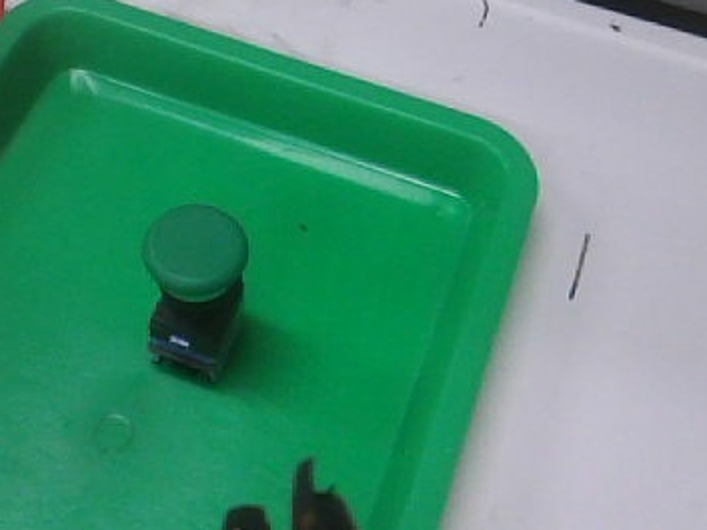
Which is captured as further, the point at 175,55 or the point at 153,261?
the point at 175,55

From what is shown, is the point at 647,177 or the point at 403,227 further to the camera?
the point at 647,177

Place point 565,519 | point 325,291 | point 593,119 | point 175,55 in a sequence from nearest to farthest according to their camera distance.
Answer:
point 565,519 < point 325,291 < point 175,55 < point 593,119

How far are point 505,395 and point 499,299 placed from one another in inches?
1.63

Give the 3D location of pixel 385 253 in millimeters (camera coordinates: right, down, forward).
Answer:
(14, -5, 447)

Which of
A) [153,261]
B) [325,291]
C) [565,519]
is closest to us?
[153,261]

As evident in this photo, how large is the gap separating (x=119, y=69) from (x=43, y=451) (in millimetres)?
195

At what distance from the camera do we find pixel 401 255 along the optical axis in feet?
1.469

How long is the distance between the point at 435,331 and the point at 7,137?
0.707 feet

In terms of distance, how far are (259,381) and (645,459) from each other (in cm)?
16.1

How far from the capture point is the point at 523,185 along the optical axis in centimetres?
44.4

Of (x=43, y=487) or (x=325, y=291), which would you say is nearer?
(x=43, y=487)

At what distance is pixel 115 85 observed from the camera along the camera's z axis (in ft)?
1.566

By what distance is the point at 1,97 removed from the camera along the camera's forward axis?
44.3 cm

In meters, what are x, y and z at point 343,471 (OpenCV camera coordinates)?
(-0.004, 0.082, 0.388)

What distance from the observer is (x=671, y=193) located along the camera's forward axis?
0.489m

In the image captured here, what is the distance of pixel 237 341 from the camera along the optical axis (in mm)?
413

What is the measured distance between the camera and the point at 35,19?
457 millimetres

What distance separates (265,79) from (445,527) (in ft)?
0.710

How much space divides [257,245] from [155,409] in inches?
3.59

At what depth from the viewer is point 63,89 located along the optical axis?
0.472 meters

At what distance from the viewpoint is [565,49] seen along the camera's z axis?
532mm

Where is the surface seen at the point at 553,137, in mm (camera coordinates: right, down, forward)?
(97, -62, 498)
